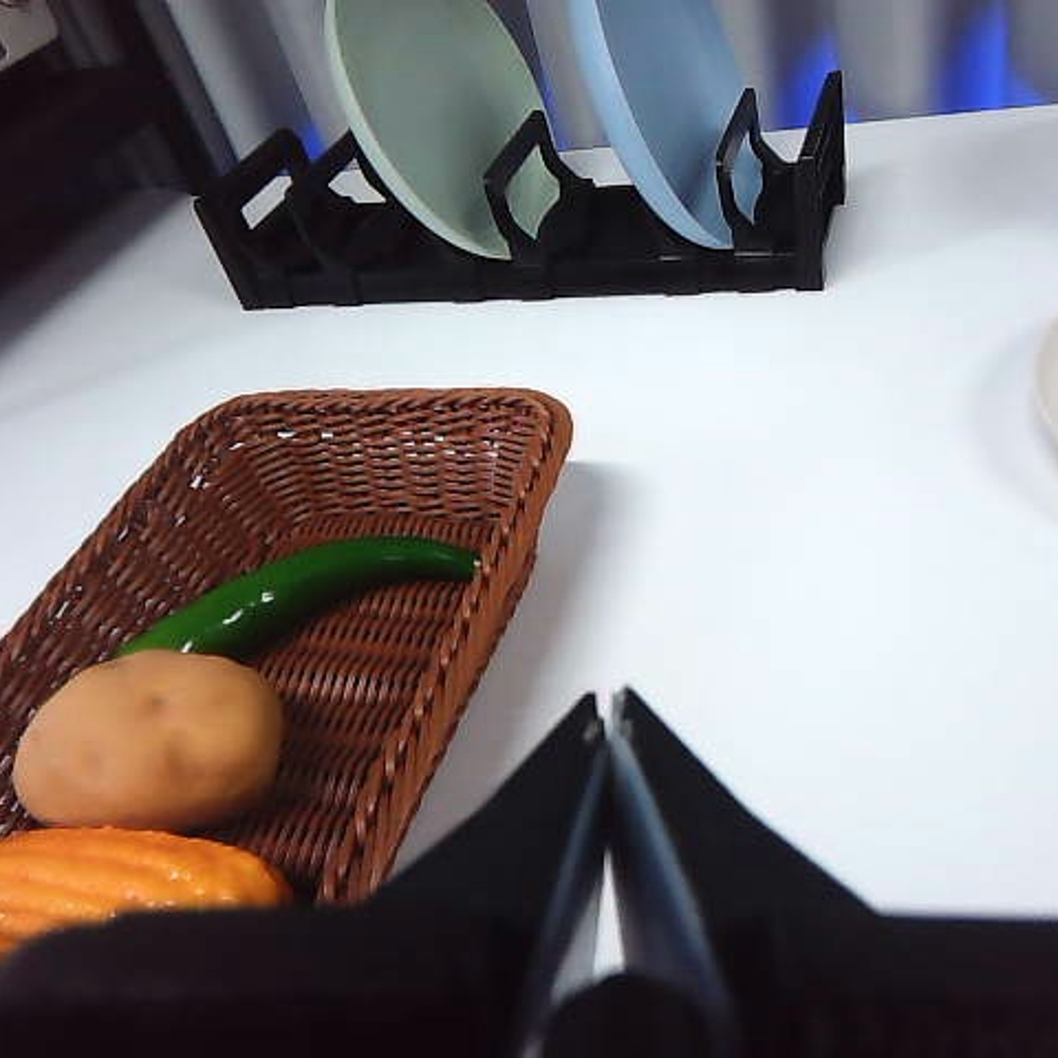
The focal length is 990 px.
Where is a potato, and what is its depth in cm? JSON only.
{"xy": [159, 739], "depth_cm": 32.1}
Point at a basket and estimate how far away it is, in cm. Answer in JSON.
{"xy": [272, 474], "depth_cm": 47.8}
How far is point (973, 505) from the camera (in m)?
0.42
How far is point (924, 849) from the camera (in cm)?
31.8
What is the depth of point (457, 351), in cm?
60.6
